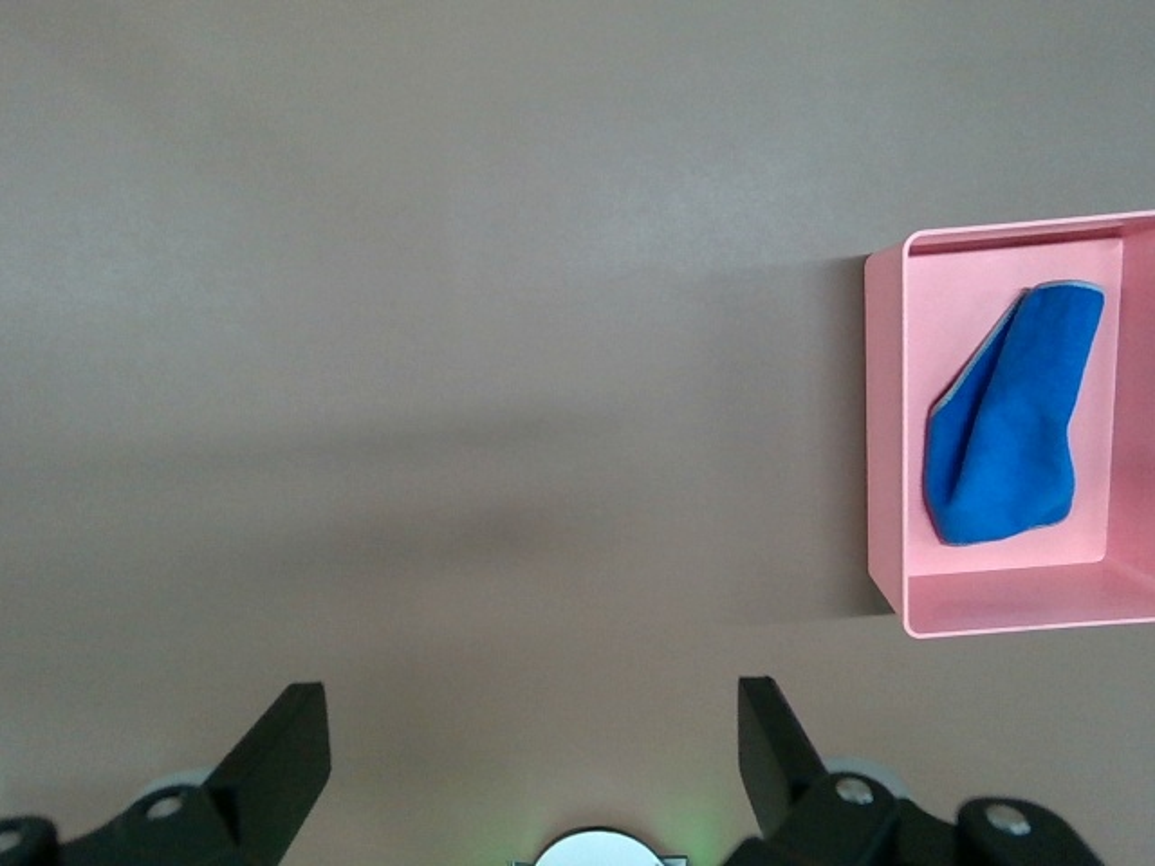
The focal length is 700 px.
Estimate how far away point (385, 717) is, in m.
0.70
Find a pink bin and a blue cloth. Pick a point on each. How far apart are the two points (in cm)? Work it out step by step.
Pink bin: at (941, 287), depth ≈ 60.9 cm
Blue cloth: at (1000, 469), depth ≈ 60.0 cm
Offset across the image ≈ 16.6 cm
Depth offset = 60.9 - 60.0 = 0.9 cm
Straight-line distance = sqrt(offset across the image^2 + depth offset^2) = sqrt(16.6^2 + 0.9^2) = 16.6 cm
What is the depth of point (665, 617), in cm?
67.2
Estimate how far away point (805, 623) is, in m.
0.67
